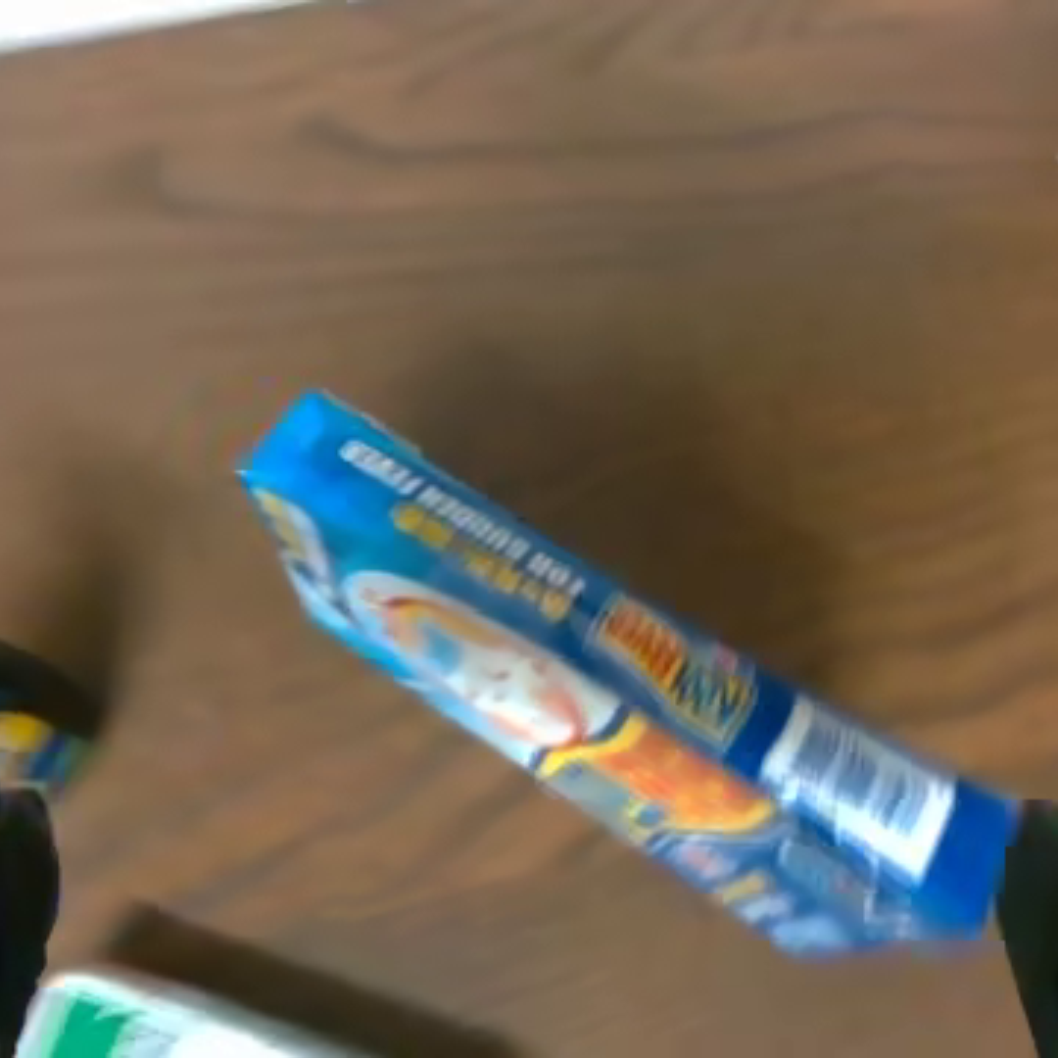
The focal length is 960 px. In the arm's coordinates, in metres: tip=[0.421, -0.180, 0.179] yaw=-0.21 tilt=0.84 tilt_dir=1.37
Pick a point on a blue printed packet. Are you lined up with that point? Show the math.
Blue printed packet: at (833, 836)
Spot straight below the gripper: (531, 917)
Error right in the picture ~ 0.056 m
Error up in the picture ~ 0.012 m
Picture right, in the arm's axes = (cos(yaw), sin(yaw)) = (cos(-0.21), sin(-0.21)) = (0.978, -0.208)
Picture up, in the arm's axes = (-sin(yaw), cos(yaw)) = (0.208, 0.978)
Move = error right * picture right + error up * picture up = 0.056 * (0.978, -0.208) + 0.012 * (0.208, 0.978) = (0.057, 0.000) m
Goal = tip + move = (0.421, -0.180) + (0.057, 0.000) = (0.478, -0.180) m
Distance to move = sqrt(0.057**2 + 0.000**2) = 0.057 m
Lined up (within 0.02 m)? 0.057 >= 0.02, so no
